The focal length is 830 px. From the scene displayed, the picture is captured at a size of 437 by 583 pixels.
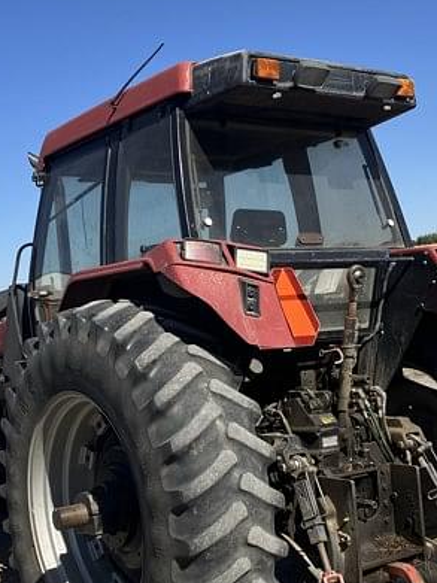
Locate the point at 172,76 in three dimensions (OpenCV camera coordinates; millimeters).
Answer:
(-208, -957, 3743)

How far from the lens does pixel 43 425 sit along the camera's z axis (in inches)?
145

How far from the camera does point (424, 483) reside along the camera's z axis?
356cm

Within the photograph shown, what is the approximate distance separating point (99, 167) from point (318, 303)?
1406 mm

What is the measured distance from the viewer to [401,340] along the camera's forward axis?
3896mm

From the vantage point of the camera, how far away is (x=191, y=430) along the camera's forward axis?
280 cm

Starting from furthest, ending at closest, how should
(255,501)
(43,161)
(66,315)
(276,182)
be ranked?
(43,161) → (276,182) → (66,315) → (255,501)

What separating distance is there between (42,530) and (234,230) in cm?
164

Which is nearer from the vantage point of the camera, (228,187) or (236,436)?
(236,436)

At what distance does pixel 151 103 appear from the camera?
385cm

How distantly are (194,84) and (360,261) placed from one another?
43.6 inches

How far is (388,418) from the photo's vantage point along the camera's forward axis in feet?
12.3

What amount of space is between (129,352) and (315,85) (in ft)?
4.96

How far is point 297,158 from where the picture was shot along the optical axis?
13.7ft

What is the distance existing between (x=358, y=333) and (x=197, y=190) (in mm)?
1027

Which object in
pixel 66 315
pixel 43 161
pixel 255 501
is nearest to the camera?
pixel 255 501

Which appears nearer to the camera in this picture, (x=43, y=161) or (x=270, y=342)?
(x=270, y=342)

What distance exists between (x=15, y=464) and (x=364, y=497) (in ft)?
5.17

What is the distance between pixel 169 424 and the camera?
2.84 m

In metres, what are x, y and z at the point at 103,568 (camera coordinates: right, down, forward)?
(-0.53, 1.27, 3.73)

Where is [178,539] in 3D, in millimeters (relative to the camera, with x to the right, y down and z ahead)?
(-136, 839, 2766)

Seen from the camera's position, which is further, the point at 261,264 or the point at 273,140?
the point at 273,140

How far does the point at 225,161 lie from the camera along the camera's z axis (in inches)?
152
